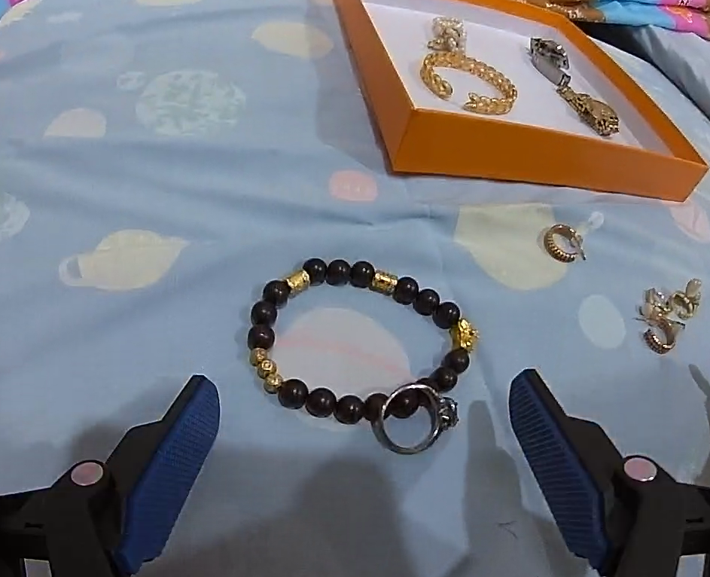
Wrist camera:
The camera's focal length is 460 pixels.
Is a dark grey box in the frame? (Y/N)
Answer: N
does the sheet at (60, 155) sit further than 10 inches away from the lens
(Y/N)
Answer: N
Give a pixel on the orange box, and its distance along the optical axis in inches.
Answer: (542, 155), 8 inches
